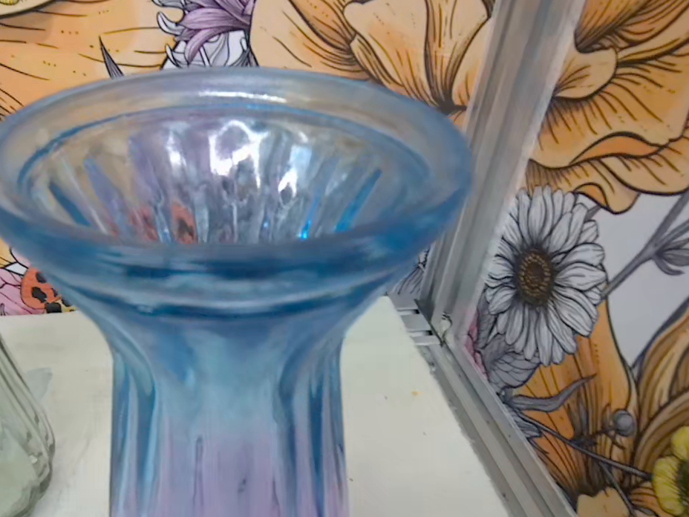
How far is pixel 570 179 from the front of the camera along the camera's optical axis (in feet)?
1.269

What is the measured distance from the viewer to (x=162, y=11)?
337mm

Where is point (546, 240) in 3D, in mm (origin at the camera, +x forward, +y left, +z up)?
(406, -138, 8)

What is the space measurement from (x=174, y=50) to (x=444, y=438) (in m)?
0.307

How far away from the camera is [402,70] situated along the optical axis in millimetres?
408

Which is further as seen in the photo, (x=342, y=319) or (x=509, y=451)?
(x=509, y=451)

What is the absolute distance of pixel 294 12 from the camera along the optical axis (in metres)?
0.364

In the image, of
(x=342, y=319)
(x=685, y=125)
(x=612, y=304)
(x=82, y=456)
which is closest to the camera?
(x=342, y=319)

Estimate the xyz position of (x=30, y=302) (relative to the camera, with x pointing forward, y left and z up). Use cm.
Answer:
(39.7, 28.0, -3.5)

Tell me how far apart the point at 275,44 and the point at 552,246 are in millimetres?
236

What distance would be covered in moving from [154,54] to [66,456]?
261mm

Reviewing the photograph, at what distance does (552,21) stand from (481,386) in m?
0.258

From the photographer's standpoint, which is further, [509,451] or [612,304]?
[509,451]

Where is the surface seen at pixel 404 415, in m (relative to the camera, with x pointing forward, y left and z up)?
(0.352, -0.039, -0.104)

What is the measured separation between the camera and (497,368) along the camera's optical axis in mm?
456

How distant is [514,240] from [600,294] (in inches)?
3.61

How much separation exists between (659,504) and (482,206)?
228 mm

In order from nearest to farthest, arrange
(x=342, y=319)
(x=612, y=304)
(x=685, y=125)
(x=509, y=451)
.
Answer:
(x=342, y=319), (x=685, y=125), (x=612, y=304), (x=509, y=451)

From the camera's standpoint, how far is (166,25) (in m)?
0.341

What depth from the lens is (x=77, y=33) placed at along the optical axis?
32.5 centimetres

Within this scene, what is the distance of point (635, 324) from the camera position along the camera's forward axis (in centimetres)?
33.3

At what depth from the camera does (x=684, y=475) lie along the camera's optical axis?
0.300m
